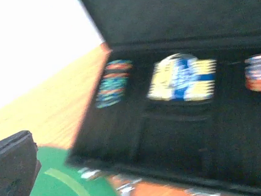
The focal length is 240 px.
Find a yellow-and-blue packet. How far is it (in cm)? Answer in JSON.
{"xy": [183, 79], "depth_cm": 36.0}
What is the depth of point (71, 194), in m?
0.344
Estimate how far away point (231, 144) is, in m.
0.282
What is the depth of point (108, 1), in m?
0.367
